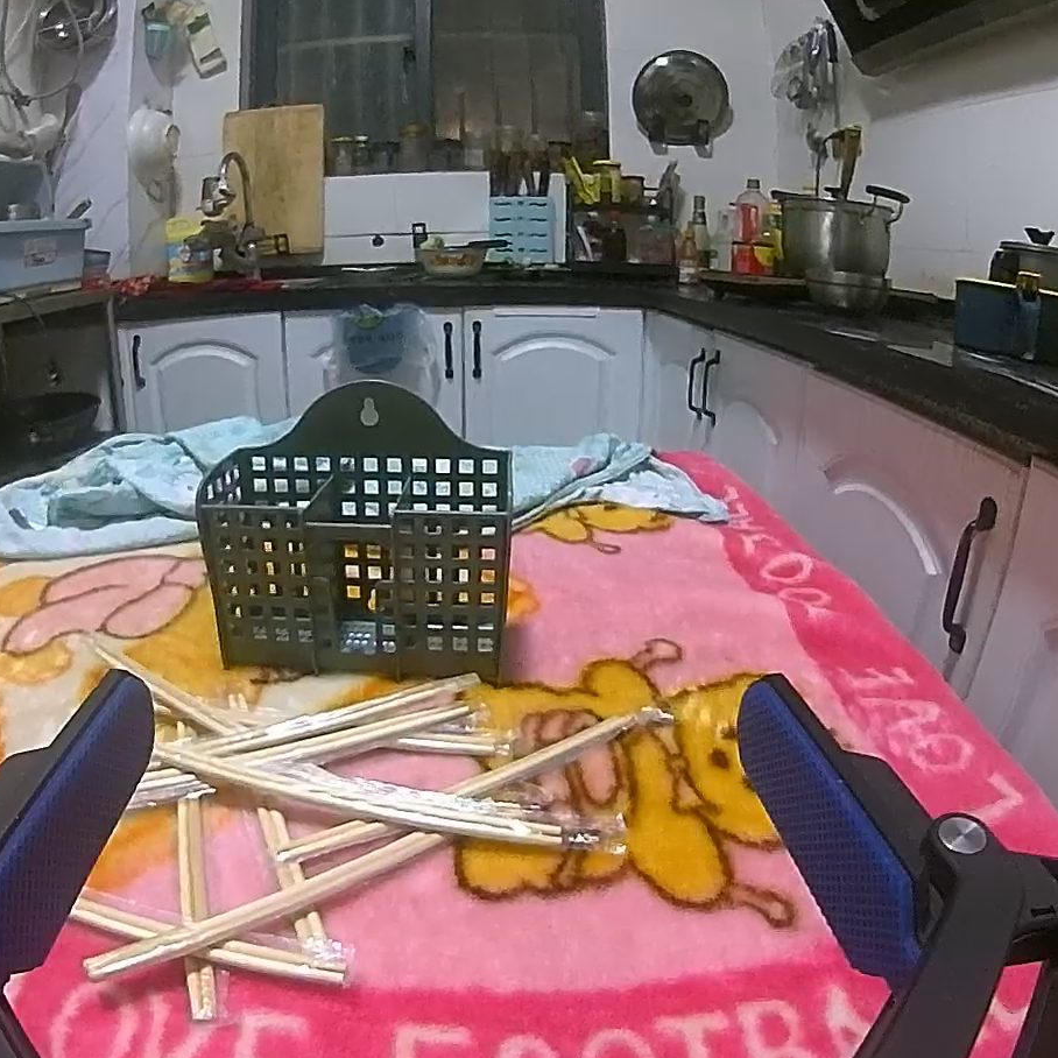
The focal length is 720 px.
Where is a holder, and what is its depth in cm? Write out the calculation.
Location: (352, 573)
Endpoints: (197, 519), (510, 536)
Span in the image = sqrt((510 - 197)^2 + (536 - 519)^2) = 313 px
Real span ≈ 17.5 cm
Depth = focal length * real span / span in the image = 720 * 17.5 / 313 = 40.3 cm
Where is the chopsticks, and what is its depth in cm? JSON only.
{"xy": [337, 790], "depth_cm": 30.2}
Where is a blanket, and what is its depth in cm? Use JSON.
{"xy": [569, 1057], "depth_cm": 17.8}
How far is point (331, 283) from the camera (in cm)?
160.8
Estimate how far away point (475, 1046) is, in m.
0.184
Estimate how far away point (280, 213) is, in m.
1.997
